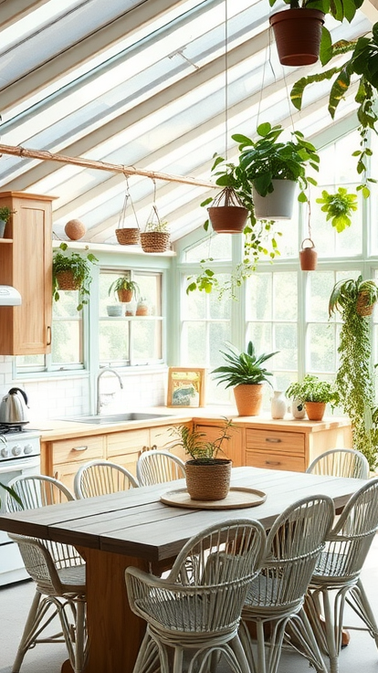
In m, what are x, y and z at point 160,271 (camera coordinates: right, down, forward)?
(-0.27, -0.61, 8.82)

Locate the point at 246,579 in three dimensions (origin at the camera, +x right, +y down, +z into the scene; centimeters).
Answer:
(22, 95, 361)

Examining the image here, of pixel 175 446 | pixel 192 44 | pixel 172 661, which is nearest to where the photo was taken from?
pixel 172 661

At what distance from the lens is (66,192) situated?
7080 mm

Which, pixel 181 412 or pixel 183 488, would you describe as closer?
pixel 183 488

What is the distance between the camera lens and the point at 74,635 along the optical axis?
430cm

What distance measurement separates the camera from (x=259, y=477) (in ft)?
17.3

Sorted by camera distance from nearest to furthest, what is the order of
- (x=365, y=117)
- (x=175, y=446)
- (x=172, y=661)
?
(x=365, y=117) → (x=172, y=661) → (x=175, y=446)

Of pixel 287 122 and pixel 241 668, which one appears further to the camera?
pixel 287 122

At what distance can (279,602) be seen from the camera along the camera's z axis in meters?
3.87

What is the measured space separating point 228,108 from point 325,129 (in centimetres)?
122

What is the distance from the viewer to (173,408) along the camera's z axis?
8.40 m

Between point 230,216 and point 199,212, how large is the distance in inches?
136

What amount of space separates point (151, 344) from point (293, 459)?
205 centimetres

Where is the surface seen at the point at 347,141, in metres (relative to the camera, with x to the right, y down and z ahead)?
(1.36, -1.67, 8.02)

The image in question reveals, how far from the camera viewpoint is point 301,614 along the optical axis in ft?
13.8

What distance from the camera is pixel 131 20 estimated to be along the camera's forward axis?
210 inches

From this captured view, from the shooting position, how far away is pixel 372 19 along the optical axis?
20.9 feet

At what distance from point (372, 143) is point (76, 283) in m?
2.97

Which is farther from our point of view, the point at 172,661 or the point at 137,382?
the point at 137,382

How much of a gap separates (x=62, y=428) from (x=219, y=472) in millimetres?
2358

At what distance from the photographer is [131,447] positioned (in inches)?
278

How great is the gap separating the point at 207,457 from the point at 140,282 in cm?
417
